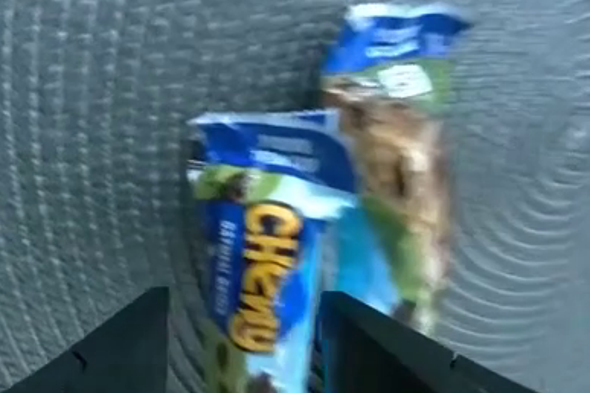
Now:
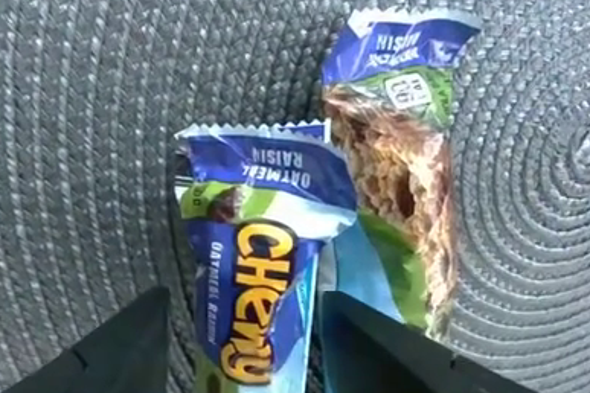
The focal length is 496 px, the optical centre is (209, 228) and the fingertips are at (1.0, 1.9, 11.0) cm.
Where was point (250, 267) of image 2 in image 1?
[259, 244]
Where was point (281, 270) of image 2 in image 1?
[287, 247]
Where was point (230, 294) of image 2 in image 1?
[239, 268]
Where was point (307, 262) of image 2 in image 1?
[312, 241]
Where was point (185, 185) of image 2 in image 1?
[197, 168]
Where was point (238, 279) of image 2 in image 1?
[247, 254]
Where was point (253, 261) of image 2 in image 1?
[262, 238]
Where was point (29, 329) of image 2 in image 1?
[50, 303]
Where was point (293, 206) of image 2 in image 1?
[299, 189]
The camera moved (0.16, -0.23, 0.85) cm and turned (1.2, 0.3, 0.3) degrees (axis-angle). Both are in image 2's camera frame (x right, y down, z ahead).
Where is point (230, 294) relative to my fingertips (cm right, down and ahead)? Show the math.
Same point in image 1: (239, 268)
Lens distortion: small
Without the rotation = (239, 268) rotated by (-1.2, -0.3, -0.3) degrees = (237, 278)
Shift in y = 278 - 294 = -16 px
Pixels from centre = 278 - 228 = 50 px
Depth = (focal length × move down - pixels from centre × move ahead) / shift = (496 × (-0.23) - 50 × 0.85) / (-16) = (-114.08 - 42.5) / (-16) = -156.58 / (-16) = 9.8 cm
Right of the camera = (x - centre x) × depth / focal length = (230 - 209) × 9.8 / 496 = 0.4 cm
Down from the camera = (y - centre y) × depth / focal length = (294 - 228) × 9.8 / 496 = 1.3 cm
Offset = (right, down, depth) - fingertips = (0.4, 1.3, 9.8) - (1.0, 1.9, 11.0) = (-0.6, -0.6, -1.2) cm
Between the fingers? yes
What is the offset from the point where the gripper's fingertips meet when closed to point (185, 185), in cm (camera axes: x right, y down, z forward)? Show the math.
Same point in image 1: (197, 168)
Lens distortion: small
Without the rotation = (197, 168) rotated by (-1.2, -0.3, -0.3) degrees = (194, 179)
Shift in x = 194 - 185 = 9 px, too small to triangulate
Estimated depth ≈ 9.7 cm
Right of the camera = (x - centre x) × depth / focal length = (185 - 209) × 9.7 / 496 = -0.5 cm
Down from the camera = (y - centre y) × depth / focal length = (185 - 228) × 9.7 / 496 = -0.8 cm
Offset = (right, down, depth) - fingertips = (-0.5, -0.8, 9.7) - (1.0, 1.9, 11.0) = (-1.5, -2.7, -1.3) cm
Between the fingers? no
